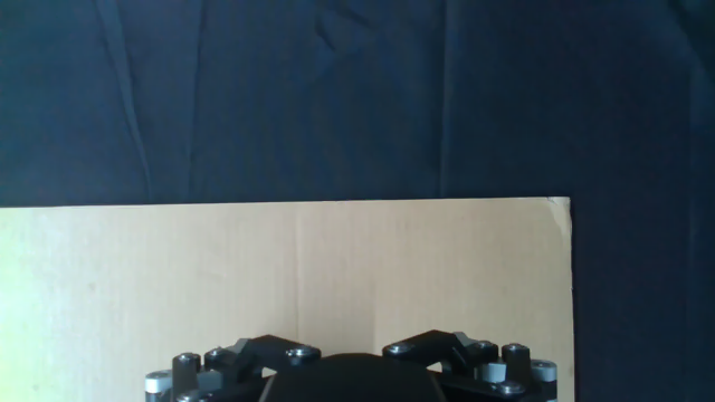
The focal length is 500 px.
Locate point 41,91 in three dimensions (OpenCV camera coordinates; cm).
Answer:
(-24.9, -8.2, 39.5)

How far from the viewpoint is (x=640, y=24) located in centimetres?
40.6

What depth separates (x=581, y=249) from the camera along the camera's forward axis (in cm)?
40.4

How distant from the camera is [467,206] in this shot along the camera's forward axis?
39.9 cm

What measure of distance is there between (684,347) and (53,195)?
51.3cm

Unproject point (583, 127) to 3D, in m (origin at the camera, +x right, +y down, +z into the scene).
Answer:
(0.178, -0.055, 0.404)

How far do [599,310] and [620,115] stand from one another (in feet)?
0.514

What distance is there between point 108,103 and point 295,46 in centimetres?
15.2

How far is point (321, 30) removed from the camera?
401 millimetres

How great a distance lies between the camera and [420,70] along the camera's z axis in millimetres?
402

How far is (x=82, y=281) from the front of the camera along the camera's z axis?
390mm

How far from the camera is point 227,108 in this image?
15.67 inches

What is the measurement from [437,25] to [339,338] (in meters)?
0.260

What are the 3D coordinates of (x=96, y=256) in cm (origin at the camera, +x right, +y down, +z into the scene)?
(-20.4, 4.6, 39.1)

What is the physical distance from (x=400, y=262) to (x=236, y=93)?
0.611ft

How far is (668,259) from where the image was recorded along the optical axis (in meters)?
0.405

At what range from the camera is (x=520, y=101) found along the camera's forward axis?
1.324ft

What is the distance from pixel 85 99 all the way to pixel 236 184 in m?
0.134
